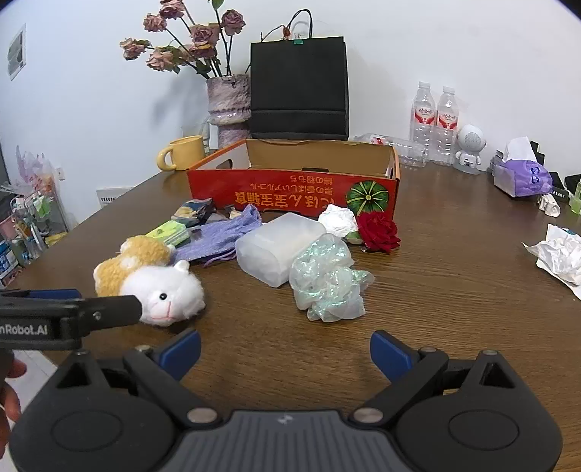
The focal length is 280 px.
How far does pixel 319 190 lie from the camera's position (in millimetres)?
387

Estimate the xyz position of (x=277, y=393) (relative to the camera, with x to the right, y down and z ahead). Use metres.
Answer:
(-0.009, 0.113, 0.182)

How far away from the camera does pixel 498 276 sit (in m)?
0.278

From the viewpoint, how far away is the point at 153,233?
1.161ft

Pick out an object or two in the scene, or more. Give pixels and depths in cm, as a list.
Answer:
- translucent plastic tub (274, 246): 27.5 cm
- purple tissue pack (521, 178): 46.7 cm
- green tissue pack (170, 232): 34.5 cm
- crumpled shiny plastic bag (327, 284): 22.5 cm
- red cardboard box (286, 189): 40.2 cm
- purple knitted pouch (221, 236): 33.8 cm

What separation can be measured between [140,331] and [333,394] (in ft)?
0.614

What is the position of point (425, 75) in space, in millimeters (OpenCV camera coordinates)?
(367, -452, 622)

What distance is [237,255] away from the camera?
30.3 cm

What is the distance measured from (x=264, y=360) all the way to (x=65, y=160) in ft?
5.500

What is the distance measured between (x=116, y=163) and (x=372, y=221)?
1.211 meters

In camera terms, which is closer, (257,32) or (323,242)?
(323,242)

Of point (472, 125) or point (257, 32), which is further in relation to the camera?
point (257, 32)

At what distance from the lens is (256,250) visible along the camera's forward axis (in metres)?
0.279

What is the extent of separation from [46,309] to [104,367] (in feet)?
0.213

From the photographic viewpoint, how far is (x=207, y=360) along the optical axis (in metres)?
0.208

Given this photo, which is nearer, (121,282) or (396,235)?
(121,282)

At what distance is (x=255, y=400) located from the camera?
17.7 cm

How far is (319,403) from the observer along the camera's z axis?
173 millimetres
